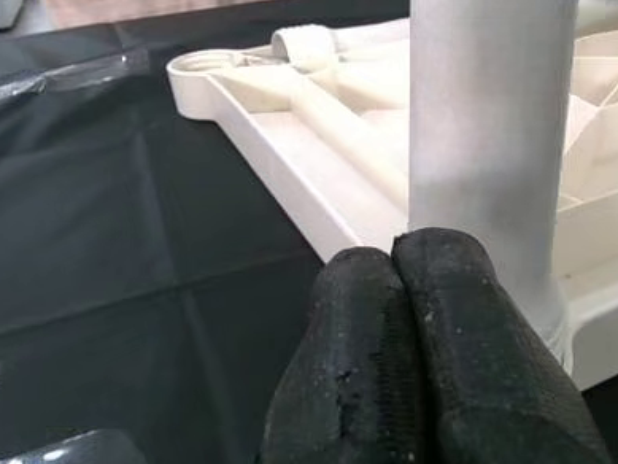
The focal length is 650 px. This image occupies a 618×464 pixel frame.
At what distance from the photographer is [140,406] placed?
9.19 inches

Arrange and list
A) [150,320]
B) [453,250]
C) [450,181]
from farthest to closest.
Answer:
[150,320] → [450,181] → [453,250]

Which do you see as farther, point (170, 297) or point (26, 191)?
point (26, 191)

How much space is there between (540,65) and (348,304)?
3.09 inches

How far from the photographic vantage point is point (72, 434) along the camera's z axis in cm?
22.6

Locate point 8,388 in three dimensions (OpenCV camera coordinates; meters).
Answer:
(-0.109, 0.057, 0.249)

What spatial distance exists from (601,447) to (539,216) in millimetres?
92

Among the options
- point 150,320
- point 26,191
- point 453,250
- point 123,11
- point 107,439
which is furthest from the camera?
point 123,11

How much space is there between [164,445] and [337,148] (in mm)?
180

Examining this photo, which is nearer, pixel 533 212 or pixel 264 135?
pixel 533 212

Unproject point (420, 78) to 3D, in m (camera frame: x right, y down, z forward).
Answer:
(0.024, -0.034, 0.140)

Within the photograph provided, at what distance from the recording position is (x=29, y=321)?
0.924 feet

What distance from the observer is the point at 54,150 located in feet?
1.42

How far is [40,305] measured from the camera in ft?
0.95

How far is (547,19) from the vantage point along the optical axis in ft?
0.40

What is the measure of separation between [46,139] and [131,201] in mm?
125

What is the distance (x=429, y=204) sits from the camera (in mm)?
149

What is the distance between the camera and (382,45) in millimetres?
427

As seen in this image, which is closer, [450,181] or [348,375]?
[348,375]

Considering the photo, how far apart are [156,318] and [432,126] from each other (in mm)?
171

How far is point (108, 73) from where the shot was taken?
546 mm

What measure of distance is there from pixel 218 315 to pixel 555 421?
0.22 m

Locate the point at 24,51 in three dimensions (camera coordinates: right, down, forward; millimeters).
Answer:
(-274, -175, 642)
